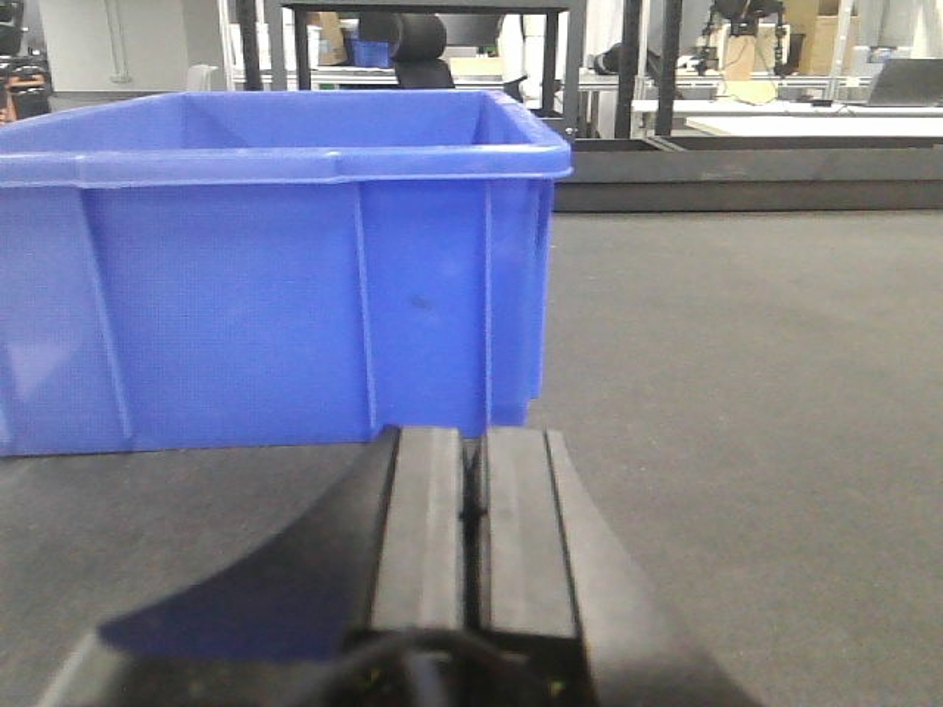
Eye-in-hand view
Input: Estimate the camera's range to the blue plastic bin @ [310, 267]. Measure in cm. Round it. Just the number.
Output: 37
